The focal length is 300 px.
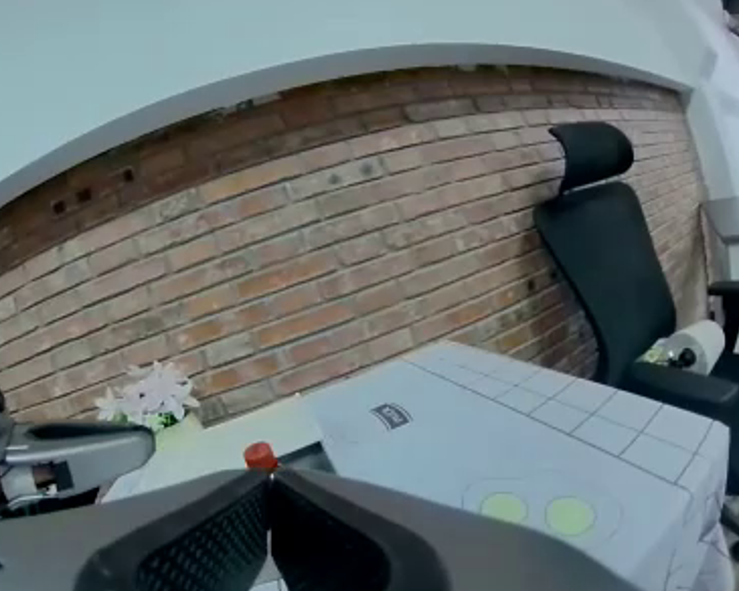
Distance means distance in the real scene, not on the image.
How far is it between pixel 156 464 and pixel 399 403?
410mm

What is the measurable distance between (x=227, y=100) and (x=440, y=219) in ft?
1.88

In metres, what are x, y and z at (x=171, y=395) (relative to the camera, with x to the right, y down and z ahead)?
(-0.340, 0.178, 0.440)

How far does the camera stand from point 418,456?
383mm

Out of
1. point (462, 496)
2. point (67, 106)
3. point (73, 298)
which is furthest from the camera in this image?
point (73, 298)

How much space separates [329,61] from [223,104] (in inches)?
9.69

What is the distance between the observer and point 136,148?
0.54 m

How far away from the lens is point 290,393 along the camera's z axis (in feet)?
2.21

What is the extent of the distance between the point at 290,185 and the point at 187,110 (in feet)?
0.93

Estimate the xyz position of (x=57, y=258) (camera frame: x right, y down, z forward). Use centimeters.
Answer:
(-70.5, -11.0, 47.0)

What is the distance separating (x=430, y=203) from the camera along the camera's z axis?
2.609ft

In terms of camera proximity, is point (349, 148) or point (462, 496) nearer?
point (462, 496)

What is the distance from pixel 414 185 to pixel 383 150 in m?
0.11

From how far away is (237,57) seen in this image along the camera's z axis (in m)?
0.50

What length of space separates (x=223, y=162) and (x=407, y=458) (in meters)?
0.68

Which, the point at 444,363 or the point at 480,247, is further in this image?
the point at 480,247

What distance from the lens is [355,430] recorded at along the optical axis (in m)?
0.48

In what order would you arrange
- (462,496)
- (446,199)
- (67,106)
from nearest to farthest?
(462,496) < (67,106) < (446,199)

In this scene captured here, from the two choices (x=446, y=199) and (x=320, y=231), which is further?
(x=446, y=199)

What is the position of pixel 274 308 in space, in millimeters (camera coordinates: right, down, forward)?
(-208, 28, 659)

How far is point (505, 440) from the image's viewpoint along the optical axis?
37.2 centimetres

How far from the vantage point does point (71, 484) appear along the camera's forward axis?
102 millimetres

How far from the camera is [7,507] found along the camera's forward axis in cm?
6.9
